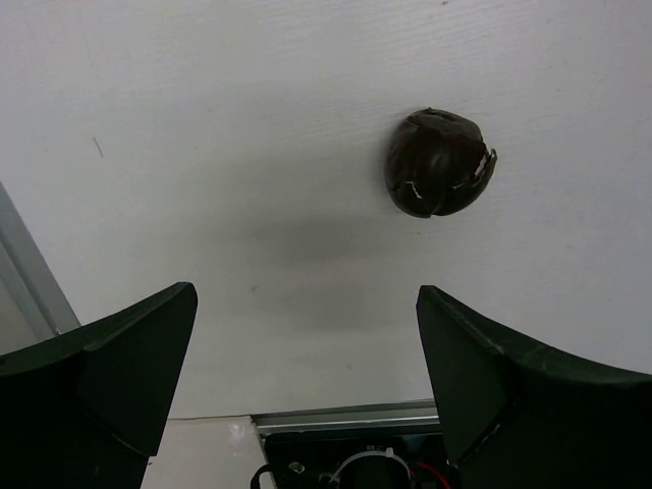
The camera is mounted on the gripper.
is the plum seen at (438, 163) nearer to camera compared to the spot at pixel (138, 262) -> Yes
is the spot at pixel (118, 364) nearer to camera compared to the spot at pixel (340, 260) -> Yes
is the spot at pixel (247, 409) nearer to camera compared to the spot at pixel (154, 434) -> No
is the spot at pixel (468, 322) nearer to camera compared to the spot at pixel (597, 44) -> Yes
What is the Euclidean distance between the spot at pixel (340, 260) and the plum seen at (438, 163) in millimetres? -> 109
